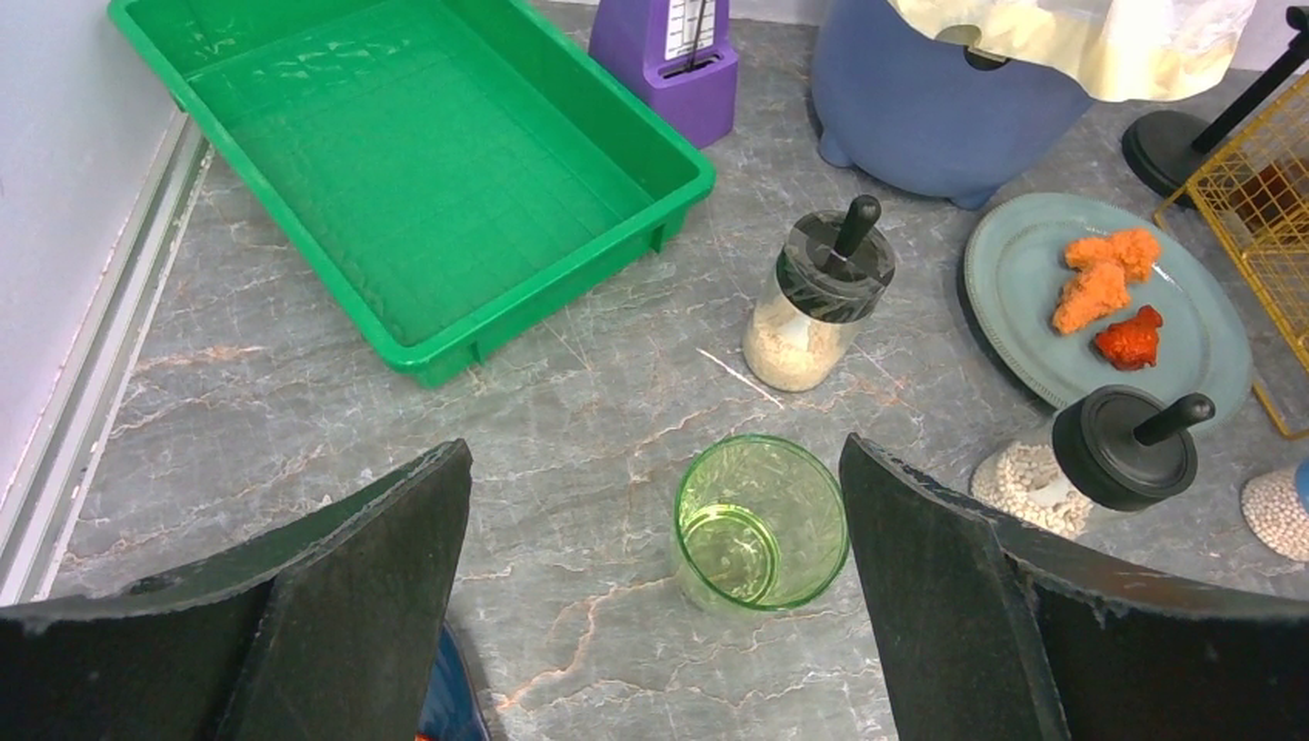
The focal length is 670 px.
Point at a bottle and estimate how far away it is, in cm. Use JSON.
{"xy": [829, 278], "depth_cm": 35.4}
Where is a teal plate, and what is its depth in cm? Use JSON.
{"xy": [1016, 270], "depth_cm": 50.9}
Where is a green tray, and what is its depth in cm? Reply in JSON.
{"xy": [465, 173], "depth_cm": 49.3}
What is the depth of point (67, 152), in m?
0.437
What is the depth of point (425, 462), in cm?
12.6
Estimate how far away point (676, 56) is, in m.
0.479
